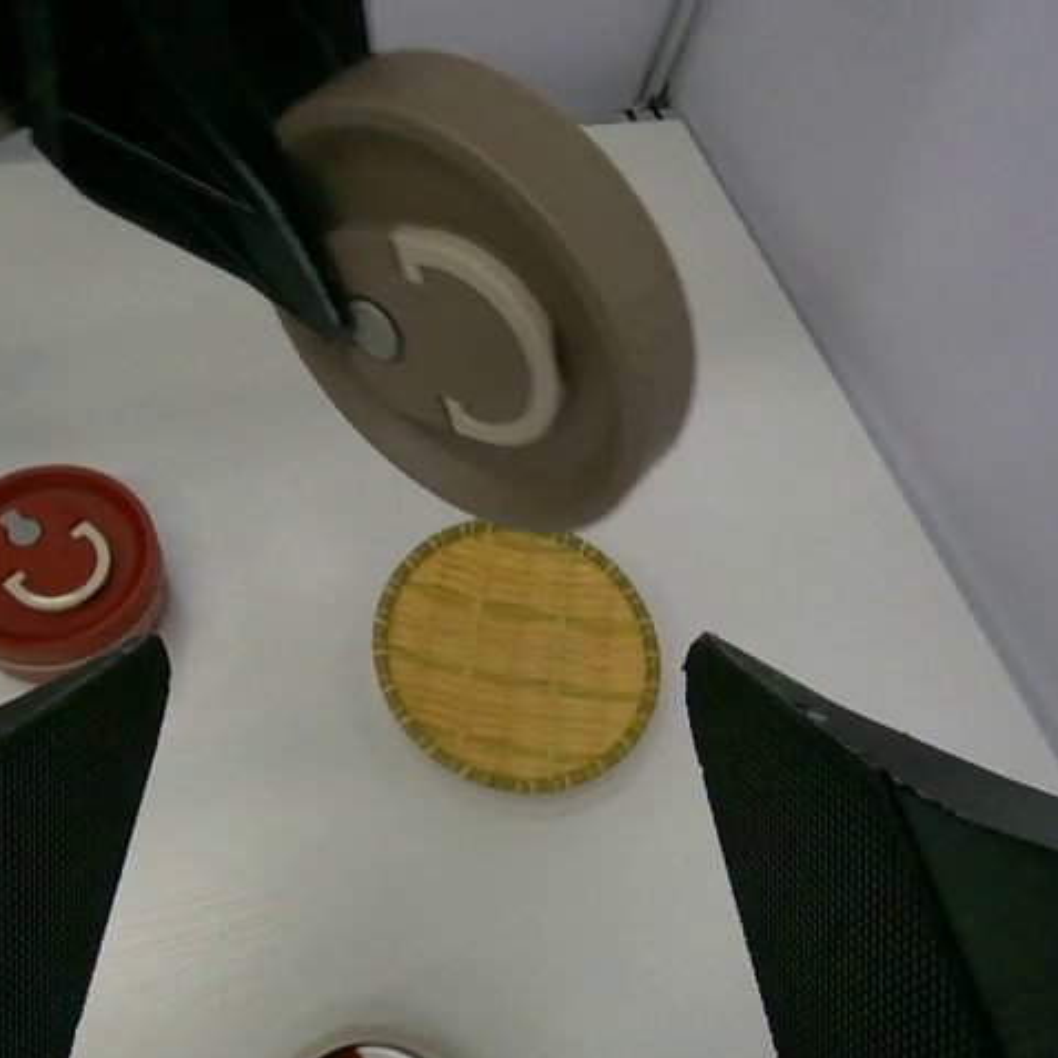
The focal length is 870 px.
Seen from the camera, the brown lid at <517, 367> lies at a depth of 18.6 centimeters.
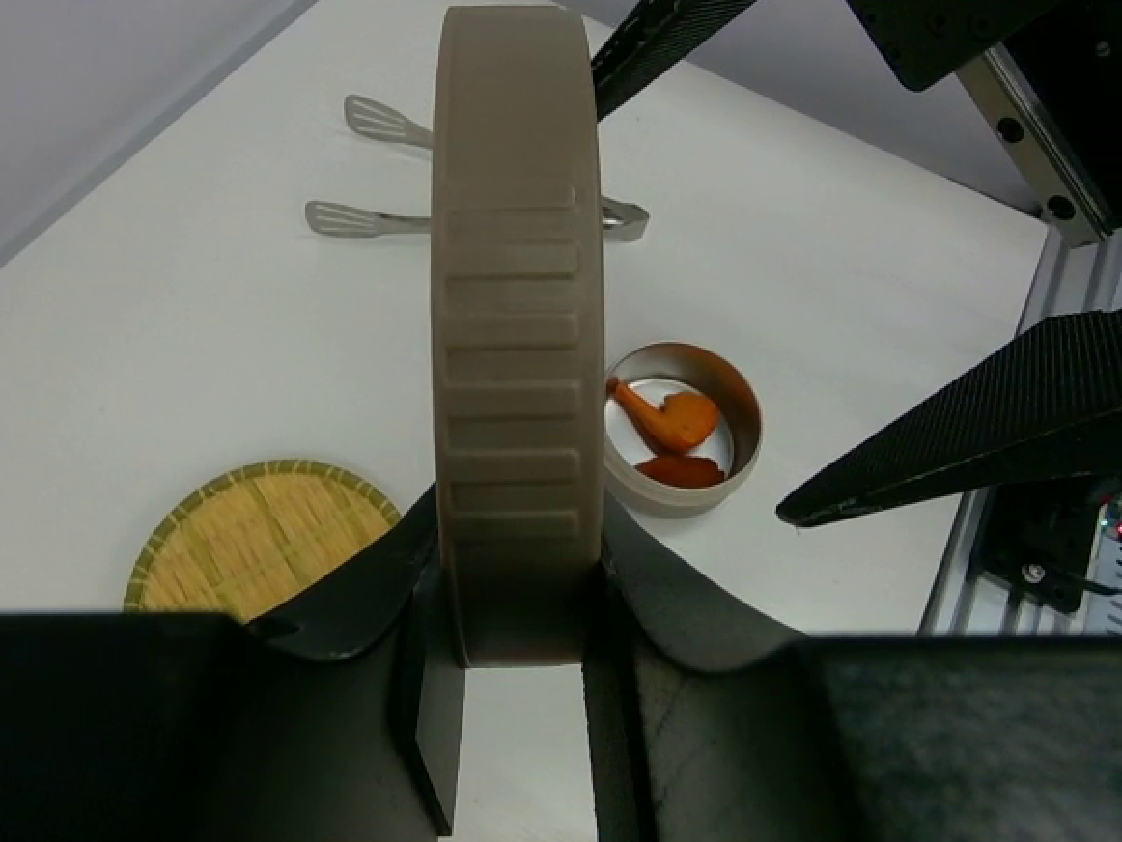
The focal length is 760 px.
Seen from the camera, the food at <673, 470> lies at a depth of 51.2 centimeters.
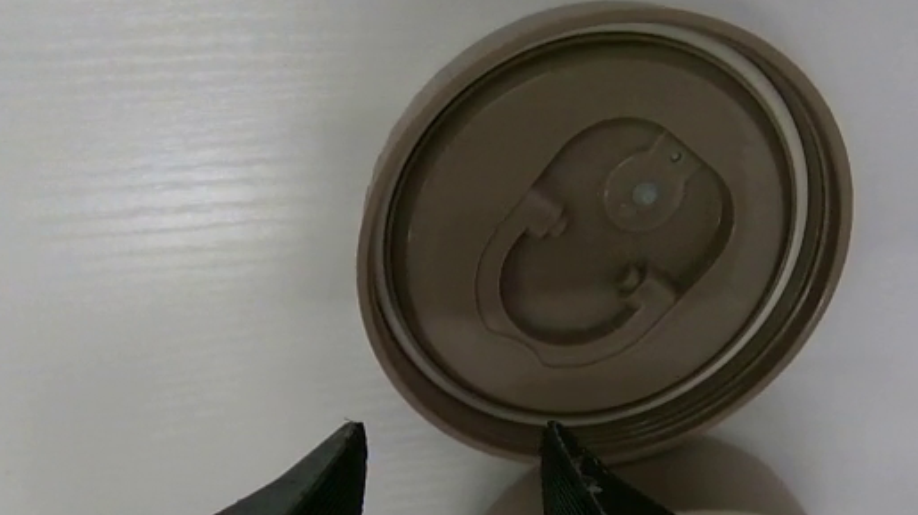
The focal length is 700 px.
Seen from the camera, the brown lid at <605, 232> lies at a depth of 17.6 centimeters.
